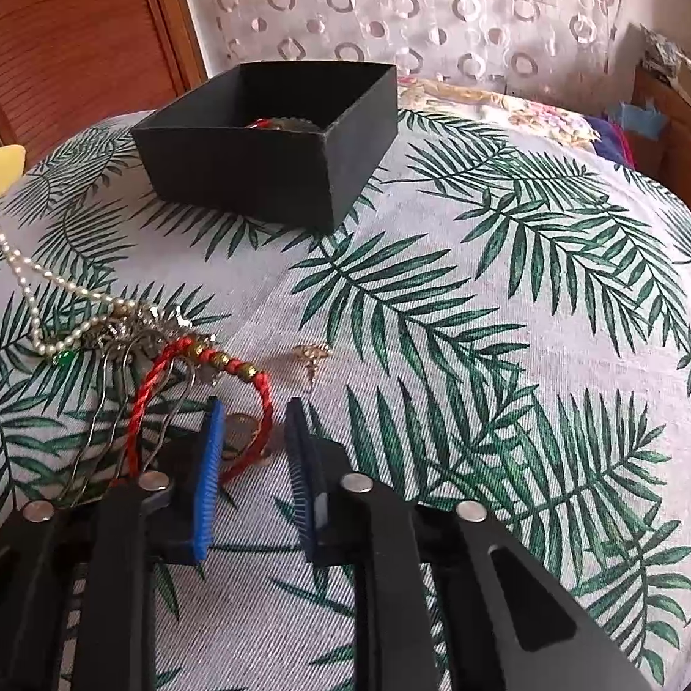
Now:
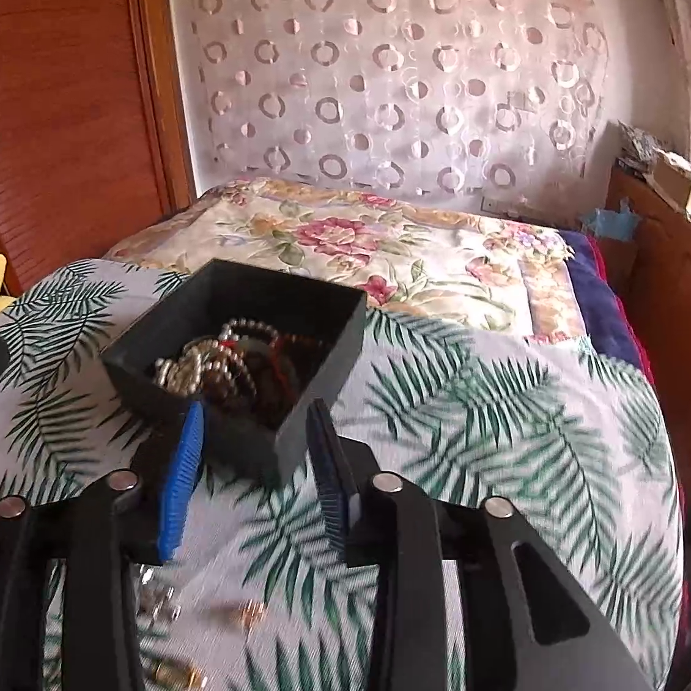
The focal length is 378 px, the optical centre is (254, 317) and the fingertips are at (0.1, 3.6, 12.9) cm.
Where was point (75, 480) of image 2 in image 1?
[104, 267]
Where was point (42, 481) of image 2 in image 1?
[68, 279]
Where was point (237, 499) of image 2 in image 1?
[285, 247]
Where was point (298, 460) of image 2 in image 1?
[347, 207]
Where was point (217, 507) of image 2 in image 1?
[263, 255]
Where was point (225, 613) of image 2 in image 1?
[281, 361]
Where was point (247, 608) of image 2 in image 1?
[308, 350]
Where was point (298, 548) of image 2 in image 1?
[359, 286]
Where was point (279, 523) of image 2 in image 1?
[335, 265]
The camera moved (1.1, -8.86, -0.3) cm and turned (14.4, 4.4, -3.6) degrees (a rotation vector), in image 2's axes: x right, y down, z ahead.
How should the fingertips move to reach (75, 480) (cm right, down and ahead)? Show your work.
Same point in image 1: (104, 267)
Lens distortion: too large to triangulate
Depth by eye ≈ 20.7 cm
Right of the camera ≈ -11.5 cm
Down from the camera ≈ 10.6 cm
Offset = (right, down, depth) − fingertips = (-11.5, 10.6, 20.7) − (0.1, 3.6, 12.9) = (-11.6, 7.0, 7.8) cm
Between the fingers? no
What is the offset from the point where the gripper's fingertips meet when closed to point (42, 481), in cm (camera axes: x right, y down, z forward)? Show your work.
Same point in image 1: (68, 279)
Lens distortion: too large to triangulate
Depth by eye ≈ 20.6 cm
Right of the camera ≈ -14.2 cm
Down from the camera ≈ 11.0 cm
Offset = (right, down, depth) − fingertips = (-14.2, 11.0, 20.6) − (0.1, 3.6, 12.9) = (-14.3, 7.4, 7.7) cm
Between the fingers? no
